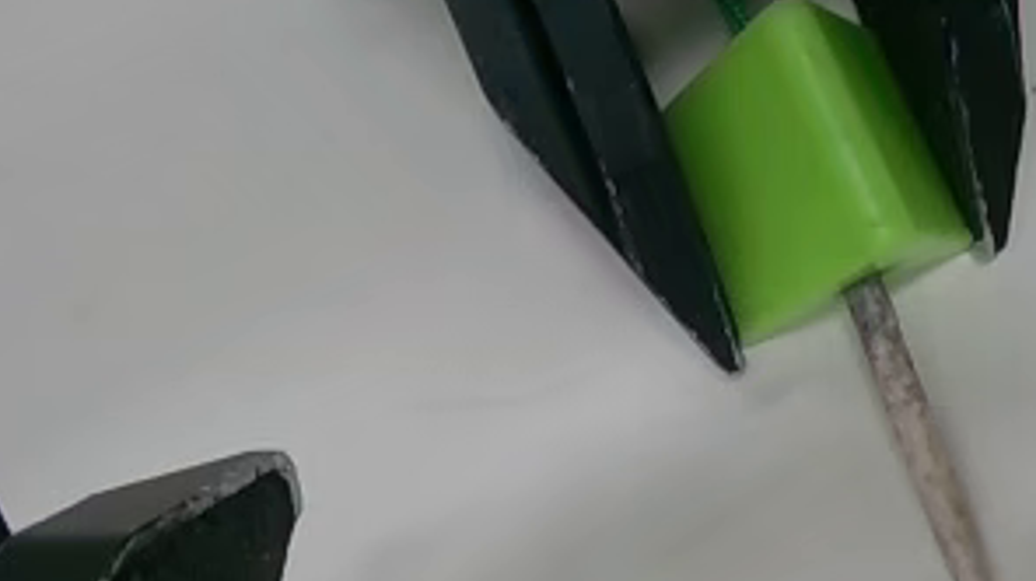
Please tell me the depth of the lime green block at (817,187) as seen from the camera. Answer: Close to 14.8cm.
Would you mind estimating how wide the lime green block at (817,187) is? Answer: 2.6cm wide.
